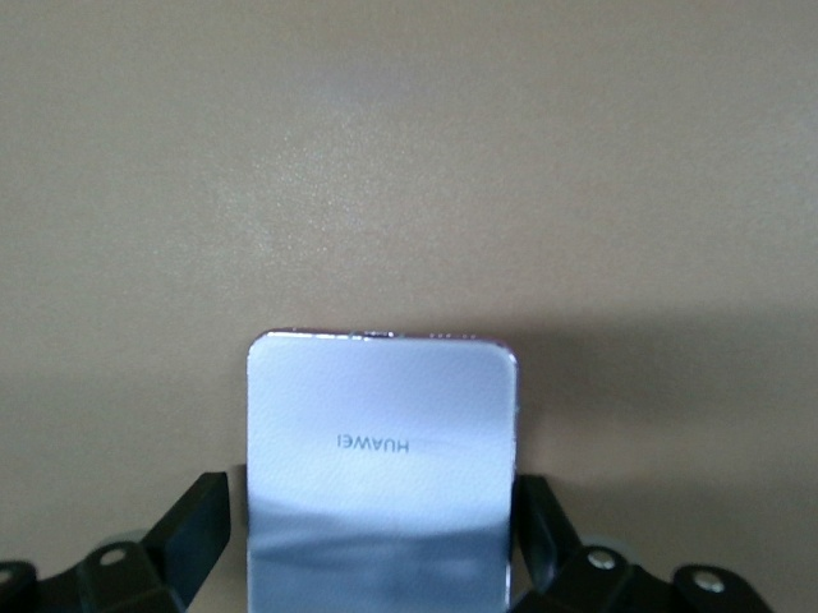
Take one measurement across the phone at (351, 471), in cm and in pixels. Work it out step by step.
Real span ≈ 7.4 cm
Endpoints: (248, 471), (514, 471)
Apparent span = 514 - 248 = 266 px
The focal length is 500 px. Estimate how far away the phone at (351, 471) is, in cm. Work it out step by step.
Depth = focal length × real span / apparent span = 500 × 7.4 / 266 = 13.9 cm
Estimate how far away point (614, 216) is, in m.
0.143
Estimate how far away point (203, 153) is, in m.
0.156
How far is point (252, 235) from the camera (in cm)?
15.5
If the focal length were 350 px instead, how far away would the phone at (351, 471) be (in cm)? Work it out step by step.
Depth = focal length × real span / apparent span = 350 × 7.4 / 266 = 9.7 cm
